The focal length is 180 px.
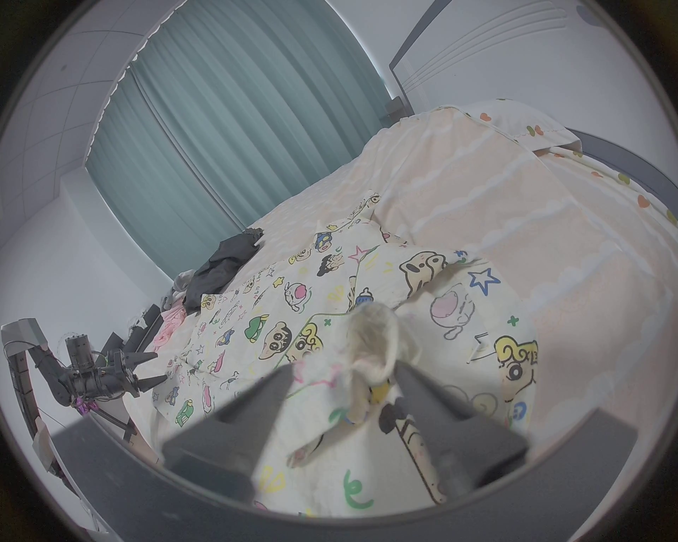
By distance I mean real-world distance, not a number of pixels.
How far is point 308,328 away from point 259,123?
5.456 ft

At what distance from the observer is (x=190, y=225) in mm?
1614

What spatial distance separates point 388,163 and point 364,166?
0.22 m

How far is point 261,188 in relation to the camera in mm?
1471

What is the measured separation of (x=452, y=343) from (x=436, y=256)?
0.07 metres

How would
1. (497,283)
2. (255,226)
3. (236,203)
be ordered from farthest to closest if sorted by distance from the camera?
(236,203), (255,226), (497,283)

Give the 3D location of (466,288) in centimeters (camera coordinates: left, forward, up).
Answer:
(-10.0, 12.5, -1.3)

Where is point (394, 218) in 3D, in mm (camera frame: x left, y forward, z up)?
(-80, 249, 75)

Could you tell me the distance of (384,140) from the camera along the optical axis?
1.328 ft

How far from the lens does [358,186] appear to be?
45.1 centimetres

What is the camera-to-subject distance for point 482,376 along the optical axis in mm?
85

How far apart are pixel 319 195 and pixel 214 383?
0.74 meters

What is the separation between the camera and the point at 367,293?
16.5 centimetres

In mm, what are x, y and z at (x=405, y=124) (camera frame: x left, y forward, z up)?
(-178, 392, 392)

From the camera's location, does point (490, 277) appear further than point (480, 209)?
No

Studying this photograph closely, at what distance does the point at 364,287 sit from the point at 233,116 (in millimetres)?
1772

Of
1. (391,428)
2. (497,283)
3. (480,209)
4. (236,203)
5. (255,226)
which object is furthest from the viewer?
(236,203)

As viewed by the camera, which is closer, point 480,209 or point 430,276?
point 430,276

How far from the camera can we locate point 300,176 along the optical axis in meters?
1.43

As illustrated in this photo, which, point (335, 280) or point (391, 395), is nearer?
point (391, 395)

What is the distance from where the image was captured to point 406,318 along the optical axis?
0.457ft

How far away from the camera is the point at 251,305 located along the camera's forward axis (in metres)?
0.33

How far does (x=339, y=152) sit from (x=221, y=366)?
1.56 m
